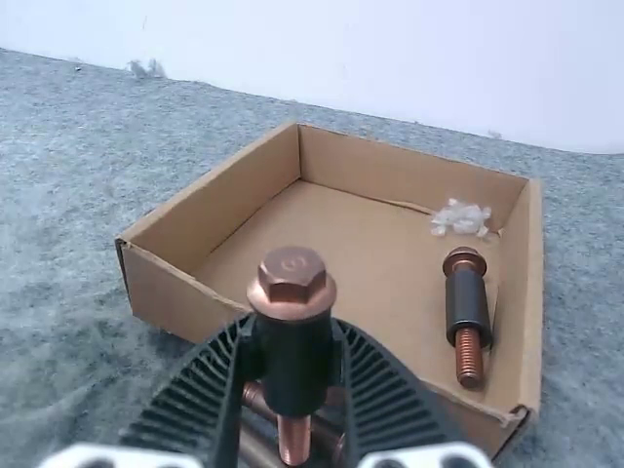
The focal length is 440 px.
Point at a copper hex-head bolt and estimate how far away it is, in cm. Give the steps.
Position in the image: (469, 331)
Opposite edges: (446, 319), (487, 316)
Apparent size = sqrt((487 - 446)^2 + (319 - 316)^2) = 41 px
Physical size ≈ 1.7 cm
Distance = focal length * physical size / apparent size = 440 * 1.7 / 41 = 18.2 cm
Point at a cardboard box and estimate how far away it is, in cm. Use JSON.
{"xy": [352, 199], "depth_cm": 28.5}
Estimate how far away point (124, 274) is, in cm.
17.5
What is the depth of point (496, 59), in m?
0.368
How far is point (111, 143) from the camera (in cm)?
34.5
